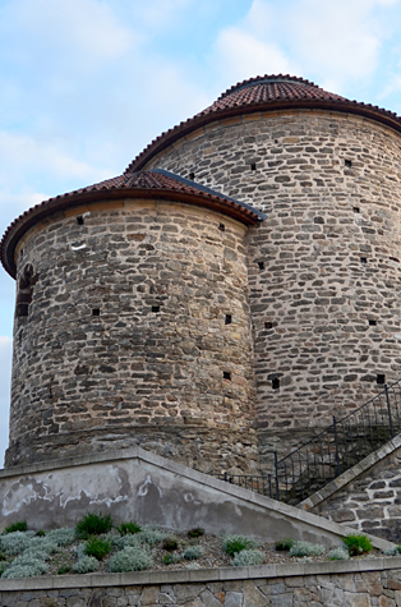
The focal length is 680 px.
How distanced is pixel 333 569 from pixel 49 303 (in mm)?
8186

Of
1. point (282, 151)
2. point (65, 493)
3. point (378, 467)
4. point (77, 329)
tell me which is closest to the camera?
point (65, 493)

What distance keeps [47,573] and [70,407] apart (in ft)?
17.0

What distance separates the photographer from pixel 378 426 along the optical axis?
1308 cm

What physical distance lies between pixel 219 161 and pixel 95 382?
21.0 ft

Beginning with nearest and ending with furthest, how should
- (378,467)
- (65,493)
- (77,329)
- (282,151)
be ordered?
(65,493) < (378,467) < (77,329) < (282,151)

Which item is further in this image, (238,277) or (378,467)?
(238,277)

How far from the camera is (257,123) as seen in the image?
15872mm

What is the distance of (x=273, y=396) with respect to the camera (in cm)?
1361

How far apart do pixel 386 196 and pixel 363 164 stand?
2.98 feet

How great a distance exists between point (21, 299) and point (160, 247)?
3.30m

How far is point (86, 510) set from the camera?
893 cm

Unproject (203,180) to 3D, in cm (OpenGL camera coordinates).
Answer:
(8, 289, -1608)

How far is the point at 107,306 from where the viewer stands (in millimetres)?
12807

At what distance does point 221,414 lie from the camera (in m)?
12.7

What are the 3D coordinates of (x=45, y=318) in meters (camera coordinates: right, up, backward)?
(-2.96, -0.29, -13.25)

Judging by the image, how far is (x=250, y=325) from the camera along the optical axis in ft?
46.6

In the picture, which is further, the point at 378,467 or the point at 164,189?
the point at 164,189

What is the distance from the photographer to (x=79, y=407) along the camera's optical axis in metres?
12.3

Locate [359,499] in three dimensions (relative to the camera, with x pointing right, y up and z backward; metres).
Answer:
(2.48, -3.04, -10.60)

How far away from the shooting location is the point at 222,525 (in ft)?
27.2

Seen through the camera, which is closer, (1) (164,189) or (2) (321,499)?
(2) (321,499)

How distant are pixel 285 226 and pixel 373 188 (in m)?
2.41
